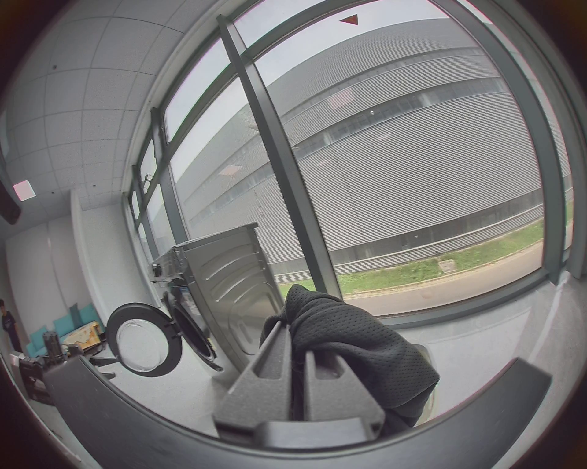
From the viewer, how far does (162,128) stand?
4.788ft

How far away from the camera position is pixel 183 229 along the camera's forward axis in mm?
1585

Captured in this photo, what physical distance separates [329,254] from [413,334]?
670 millimetres

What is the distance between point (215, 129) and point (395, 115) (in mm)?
1264

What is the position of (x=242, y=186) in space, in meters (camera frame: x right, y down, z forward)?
(-0.356, -0.336, 1.060)

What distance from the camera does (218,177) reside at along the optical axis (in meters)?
1.173

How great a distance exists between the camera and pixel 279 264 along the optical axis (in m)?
1.062

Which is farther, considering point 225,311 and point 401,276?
point 401,276

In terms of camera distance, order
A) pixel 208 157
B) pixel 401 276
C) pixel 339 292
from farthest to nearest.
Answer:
pixel 208 157, pixel 339 292, pixel 401 276

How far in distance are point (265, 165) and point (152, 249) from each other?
2971mm

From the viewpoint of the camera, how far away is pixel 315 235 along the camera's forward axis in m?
0.822

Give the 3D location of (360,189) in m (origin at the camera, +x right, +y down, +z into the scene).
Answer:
(0.332, -0.221, 0.737)

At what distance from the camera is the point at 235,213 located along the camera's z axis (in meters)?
1.161

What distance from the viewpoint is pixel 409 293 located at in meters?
0.731

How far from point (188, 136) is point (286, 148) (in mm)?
1269

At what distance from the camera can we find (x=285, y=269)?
105.0cm

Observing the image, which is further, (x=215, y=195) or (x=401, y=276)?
(x=215, y=195)

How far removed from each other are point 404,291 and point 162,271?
45.44 inches

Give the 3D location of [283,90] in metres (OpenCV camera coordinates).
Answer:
(-0.059, -0.833, 0.723)

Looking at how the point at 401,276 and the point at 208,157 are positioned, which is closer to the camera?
the point at 401,276

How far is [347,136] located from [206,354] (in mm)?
1298

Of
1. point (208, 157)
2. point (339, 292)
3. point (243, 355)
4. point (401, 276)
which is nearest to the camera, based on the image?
point (243, 355)

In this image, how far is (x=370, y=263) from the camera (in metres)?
0.807
